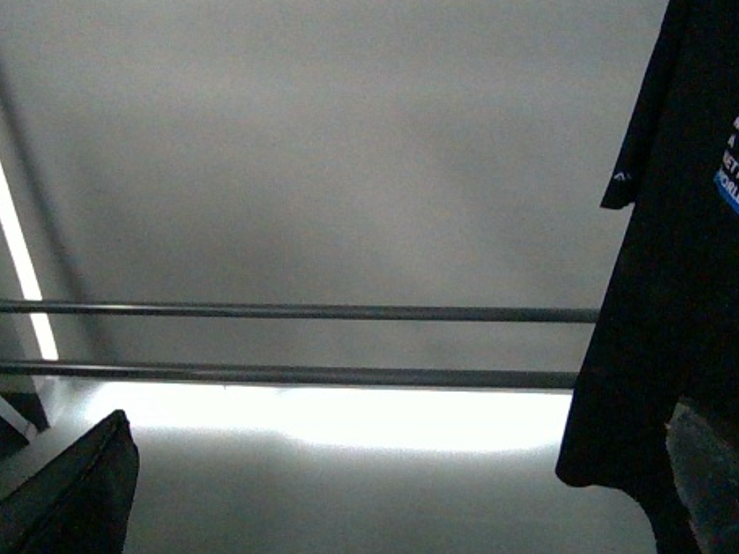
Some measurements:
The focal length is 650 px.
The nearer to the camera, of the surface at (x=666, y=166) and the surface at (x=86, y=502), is the surface at (x=86, y=502).
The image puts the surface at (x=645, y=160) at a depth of 745 mm.
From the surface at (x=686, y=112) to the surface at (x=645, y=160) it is 68 mm.
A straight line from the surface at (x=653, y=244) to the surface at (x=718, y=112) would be 164 mm long.
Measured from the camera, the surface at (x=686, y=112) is 696 mm away.
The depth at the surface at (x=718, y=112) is 670 mm.
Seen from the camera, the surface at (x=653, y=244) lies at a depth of 770 mm.
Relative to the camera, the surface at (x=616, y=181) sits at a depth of 758 mm.
